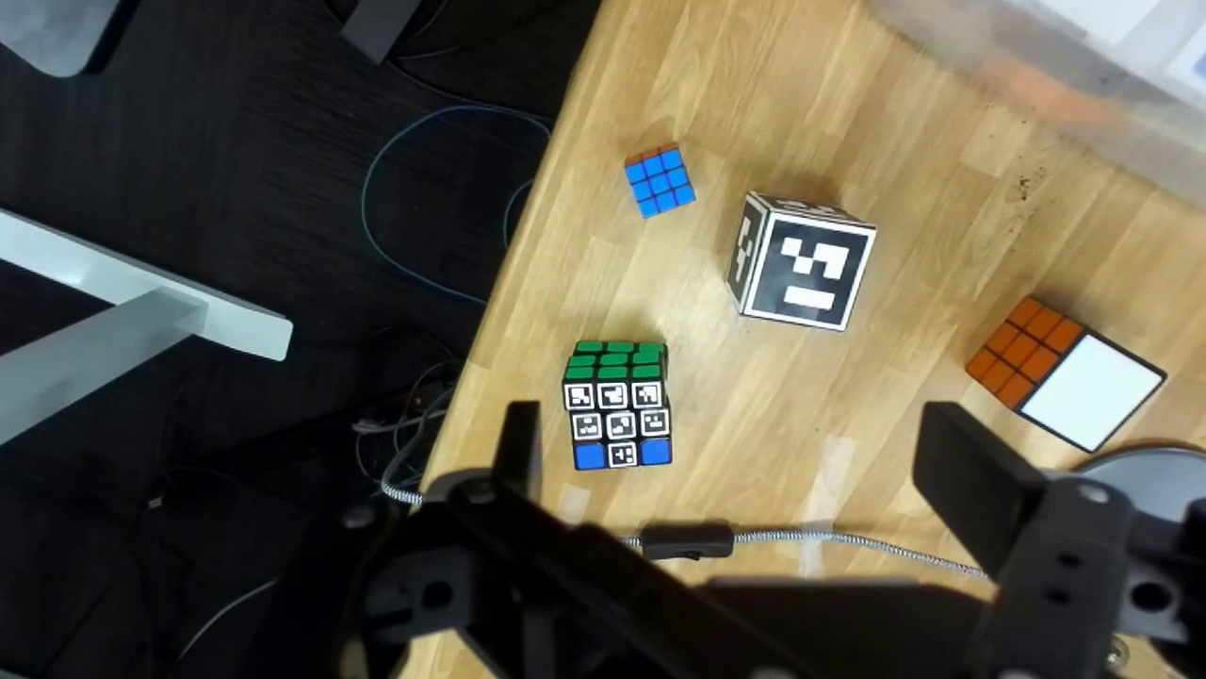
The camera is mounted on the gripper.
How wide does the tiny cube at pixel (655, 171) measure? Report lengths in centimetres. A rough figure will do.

3 centimetres

